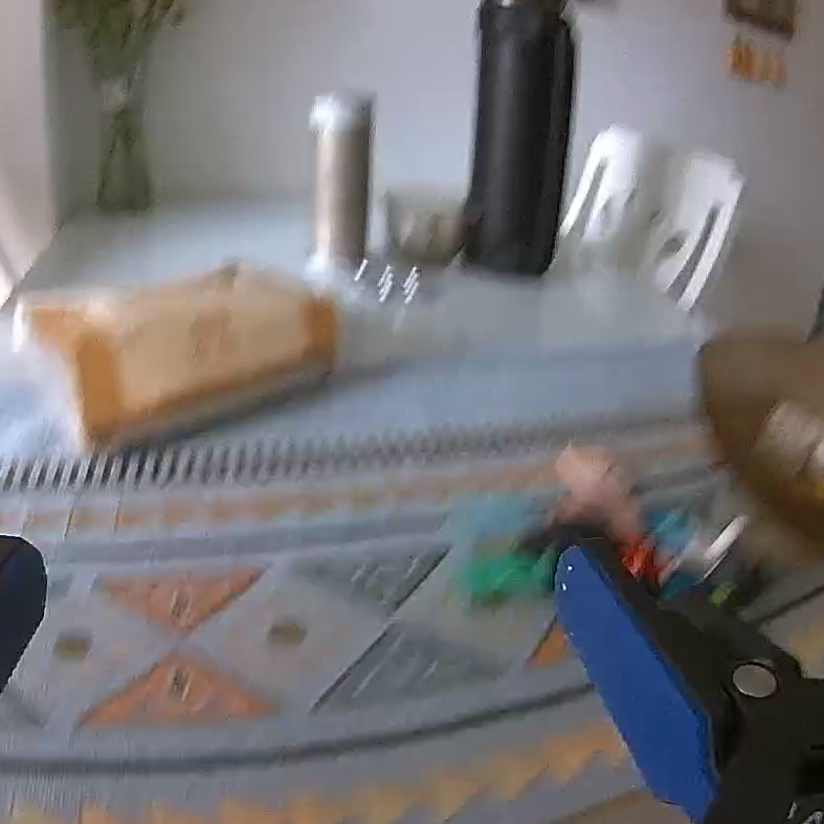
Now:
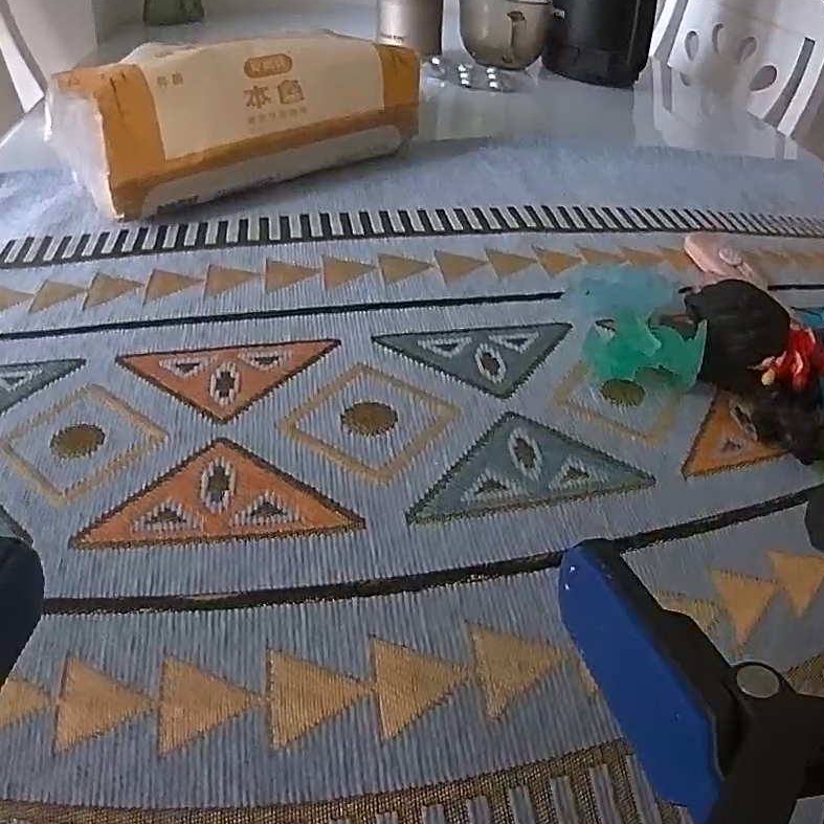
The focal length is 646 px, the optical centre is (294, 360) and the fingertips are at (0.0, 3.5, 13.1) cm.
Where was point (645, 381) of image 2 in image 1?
[507, 589]
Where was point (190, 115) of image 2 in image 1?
[146, 367]
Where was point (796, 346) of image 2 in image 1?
[631, 558]
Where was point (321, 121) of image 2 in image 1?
[254, 369]
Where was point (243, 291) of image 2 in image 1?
[193, 523]
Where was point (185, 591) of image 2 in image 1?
[159, 756]
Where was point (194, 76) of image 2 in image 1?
[150, 334]
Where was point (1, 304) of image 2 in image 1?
out of view
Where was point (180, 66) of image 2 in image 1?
[139, 327]
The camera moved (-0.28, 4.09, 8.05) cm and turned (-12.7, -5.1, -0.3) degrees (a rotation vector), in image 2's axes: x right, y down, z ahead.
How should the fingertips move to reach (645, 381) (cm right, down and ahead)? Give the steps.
Match in image 1: (507, 589)
Lens distortion: too large to triangulate
Depth by eye ≈ 22.5 cm
Right of the camera ≈ 13.7 cm
Down from the camera ≈ 0.8 cm
Offset = (right, down, depth) - fingertips = (13.7, 0.8, 22.5) - (0.0, 3.5, 13.1) = (13.7, -2.7, 9.4) cm
Is that point where the fingertips would close? no
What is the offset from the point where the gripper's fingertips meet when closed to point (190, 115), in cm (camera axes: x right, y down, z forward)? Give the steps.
Match in image 1: (146, 367)
Lens distortion: too large to triangulate
Depth by eye ≈ 30.3 cm
Right of the camera ≈ -5.2 cm
Down from the camera ≈ -12.2 cm
Offset = (right, down, depth) - fingertips = (-5.2, -12.2, 30.3) - (0.0, 3.5, 13.1) = (-5.2, -15.7, 17.2) cm
Is that point where the fingertips would close? no
